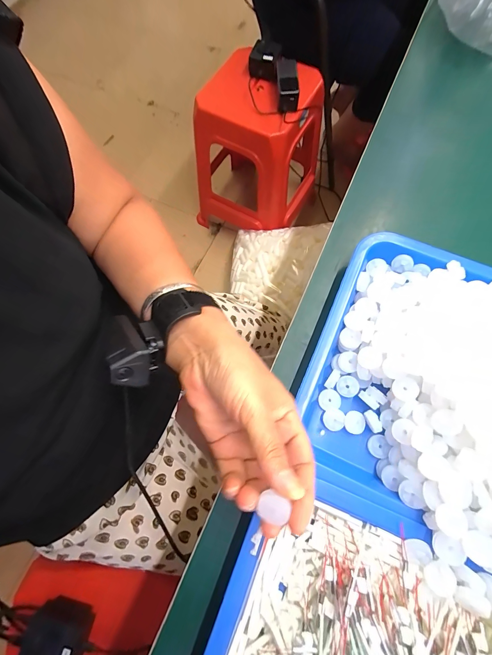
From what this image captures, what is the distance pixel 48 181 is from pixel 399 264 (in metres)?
0.338

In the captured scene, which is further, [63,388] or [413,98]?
[413,98]

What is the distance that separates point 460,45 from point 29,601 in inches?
44.77

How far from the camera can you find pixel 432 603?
21.6 cm

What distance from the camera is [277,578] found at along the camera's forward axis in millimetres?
247

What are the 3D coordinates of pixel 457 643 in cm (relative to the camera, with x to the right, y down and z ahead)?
(15.2, 22.7, 20.6)

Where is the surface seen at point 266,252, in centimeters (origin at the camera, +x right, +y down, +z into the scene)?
(6.8, -25.3, 97.1)

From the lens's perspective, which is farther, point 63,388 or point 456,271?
point 456,271

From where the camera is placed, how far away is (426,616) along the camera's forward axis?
0.714 feet

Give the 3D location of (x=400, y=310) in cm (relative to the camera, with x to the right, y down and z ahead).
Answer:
(15.5, -1.7, 28.8)

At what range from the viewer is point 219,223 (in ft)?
4.032

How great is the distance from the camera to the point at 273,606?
235mm

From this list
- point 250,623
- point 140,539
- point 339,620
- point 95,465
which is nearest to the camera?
point 339,620

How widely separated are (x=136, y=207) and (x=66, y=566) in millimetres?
610

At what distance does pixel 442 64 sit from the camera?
1.524ft

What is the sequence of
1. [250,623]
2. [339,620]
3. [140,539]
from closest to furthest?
[339,620], [250,623], [140,539]

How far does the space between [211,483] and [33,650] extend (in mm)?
322

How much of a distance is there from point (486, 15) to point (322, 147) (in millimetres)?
864

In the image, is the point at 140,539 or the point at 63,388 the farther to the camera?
the point at 140,539

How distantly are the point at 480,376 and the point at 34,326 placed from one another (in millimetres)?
363

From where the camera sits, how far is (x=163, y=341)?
23.3cm

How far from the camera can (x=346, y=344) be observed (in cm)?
28.9

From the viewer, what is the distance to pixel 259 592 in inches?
9.30
